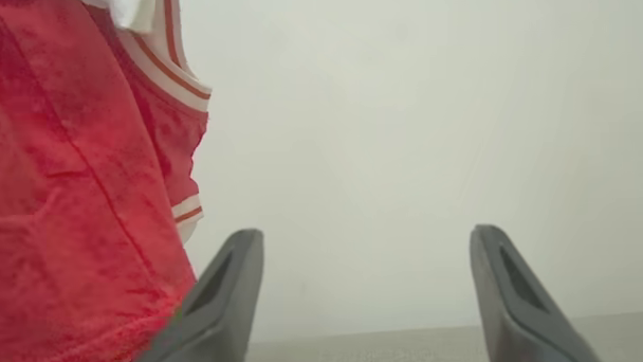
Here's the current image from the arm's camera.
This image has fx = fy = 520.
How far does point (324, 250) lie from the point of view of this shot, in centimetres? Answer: 67.1 centimetres.
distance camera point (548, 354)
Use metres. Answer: Looks like 0.074 metres.
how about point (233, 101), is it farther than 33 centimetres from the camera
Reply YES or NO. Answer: YES
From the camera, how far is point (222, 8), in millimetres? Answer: Point (222, 8) sits about 642 millimetres away.
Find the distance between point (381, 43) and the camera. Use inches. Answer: I'd say 24.4 inches.
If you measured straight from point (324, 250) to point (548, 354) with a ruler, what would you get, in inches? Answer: approx 23.7 inches
